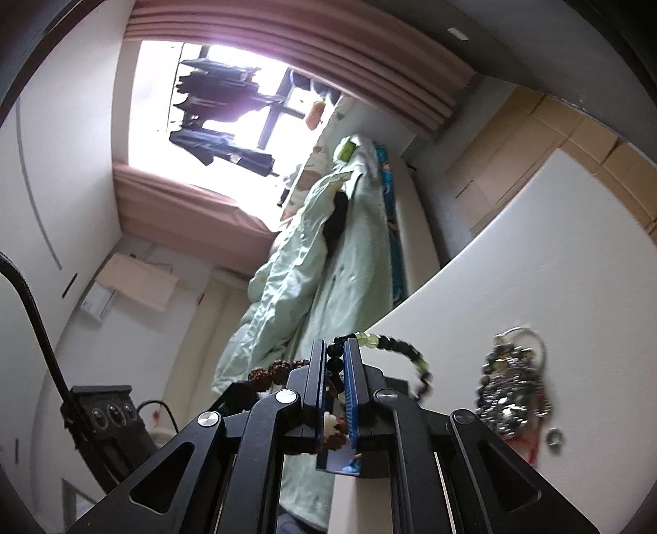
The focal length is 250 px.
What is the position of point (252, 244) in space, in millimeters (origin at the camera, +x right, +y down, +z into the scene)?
(-683, -336, 2097)

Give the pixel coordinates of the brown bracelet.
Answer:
[279, 366]

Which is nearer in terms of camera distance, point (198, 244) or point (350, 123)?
point (350, 123)

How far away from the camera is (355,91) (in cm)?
108.6

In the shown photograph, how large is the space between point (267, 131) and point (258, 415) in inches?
109.72

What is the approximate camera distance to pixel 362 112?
127.9 centimetres

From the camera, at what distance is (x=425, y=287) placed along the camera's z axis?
297mm

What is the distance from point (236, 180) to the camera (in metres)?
2.211

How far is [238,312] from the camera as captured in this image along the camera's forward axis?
2433 mm

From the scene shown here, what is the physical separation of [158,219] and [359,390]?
8.386ft

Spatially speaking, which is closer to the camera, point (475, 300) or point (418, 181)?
point (475, 300)

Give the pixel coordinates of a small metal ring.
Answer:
(554, 439)

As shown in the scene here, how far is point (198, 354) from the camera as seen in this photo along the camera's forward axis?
2069mm

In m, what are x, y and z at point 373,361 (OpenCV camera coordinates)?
(0.060, 0.110, 0.346)

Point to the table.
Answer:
(554, 266)

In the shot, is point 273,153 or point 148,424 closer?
point 148,424

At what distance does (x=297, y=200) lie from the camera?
185.2cm

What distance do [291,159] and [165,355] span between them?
2.252 m

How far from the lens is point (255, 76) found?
1.553m

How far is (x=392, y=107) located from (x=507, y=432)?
4.945 feet
